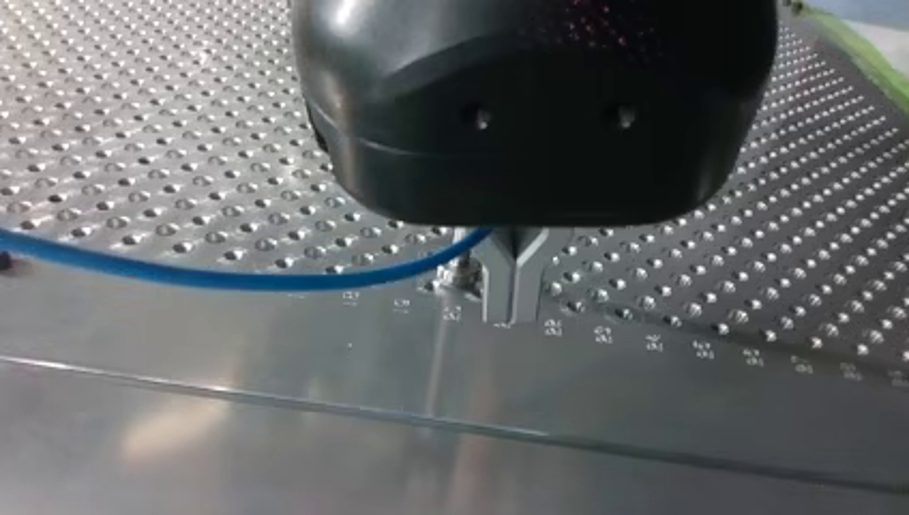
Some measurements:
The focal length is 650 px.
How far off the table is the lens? 6.5 in
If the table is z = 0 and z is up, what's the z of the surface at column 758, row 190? 0.0 in
